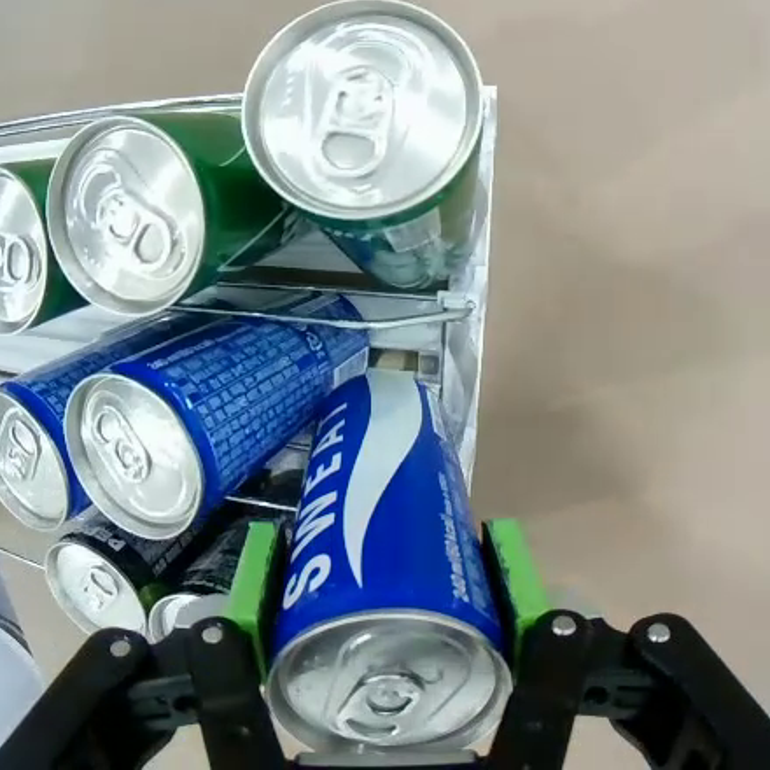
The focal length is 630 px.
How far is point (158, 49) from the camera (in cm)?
27.4
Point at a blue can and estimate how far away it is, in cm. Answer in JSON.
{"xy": [380, 541], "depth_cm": 12.3}
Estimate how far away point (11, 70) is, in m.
0.296
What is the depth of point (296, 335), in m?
0.220
